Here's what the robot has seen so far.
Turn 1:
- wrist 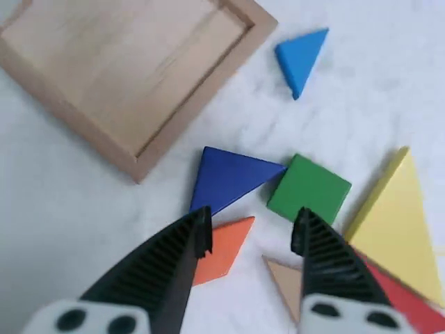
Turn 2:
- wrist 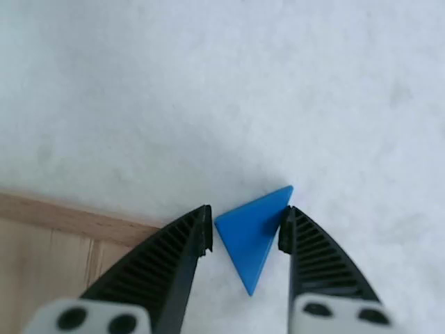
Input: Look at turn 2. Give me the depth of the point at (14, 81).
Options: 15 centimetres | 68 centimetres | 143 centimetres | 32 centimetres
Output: 15 centimetres
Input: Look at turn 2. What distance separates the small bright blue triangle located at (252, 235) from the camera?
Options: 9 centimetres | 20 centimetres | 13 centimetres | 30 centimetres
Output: 13 centimetres
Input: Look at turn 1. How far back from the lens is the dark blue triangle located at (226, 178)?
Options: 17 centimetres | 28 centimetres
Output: 17 centimetres
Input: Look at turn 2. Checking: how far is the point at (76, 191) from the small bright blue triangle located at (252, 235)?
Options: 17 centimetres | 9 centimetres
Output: 9 centimetres
